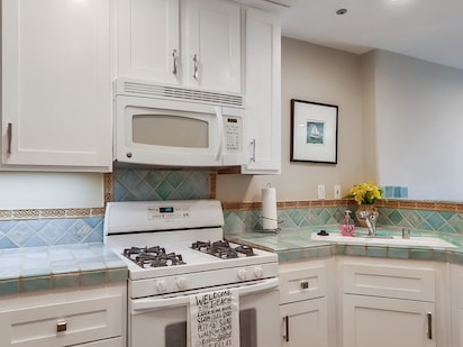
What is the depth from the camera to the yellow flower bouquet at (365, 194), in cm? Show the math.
Edge pixels: (347, 195), (383, 195)
Actual span across the view ≈ 28.1 cm
Span in the image = 383 - 347 = 36 px
Focal length ≈ 330 px
Distance from the camera = focal length · actual span / span in the image = 330 · 28.1 / 36 = 257.6 cm
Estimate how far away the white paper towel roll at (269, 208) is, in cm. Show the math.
Edge pixels: (268, 185), (270, 230)
Actual span across the view ≈ 32.1 cm
Span in the image = √((270 - 268)² + (230 - 185)²) = 45 px
Distance from the camera = focal length · actual span / span in the image = 330 · 32.1 / 45 = 235.4 cm
